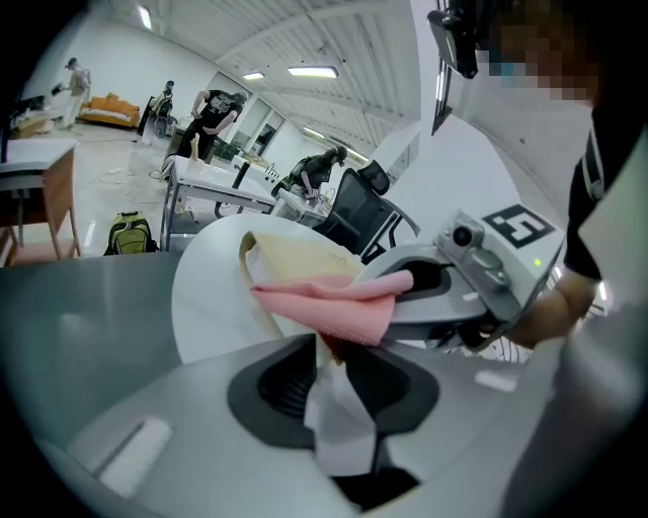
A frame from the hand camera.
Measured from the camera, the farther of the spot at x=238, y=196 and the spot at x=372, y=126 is the spot at x=372, y=126.
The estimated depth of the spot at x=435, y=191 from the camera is 2.30 metres.
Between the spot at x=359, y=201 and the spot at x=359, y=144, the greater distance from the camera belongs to the spot at x=359, y=144.
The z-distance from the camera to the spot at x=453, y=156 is 2.12 metres.
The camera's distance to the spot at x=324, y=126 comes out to 4.29 metres.
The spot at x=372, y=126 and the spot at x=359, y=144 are 1.22 metres apart.
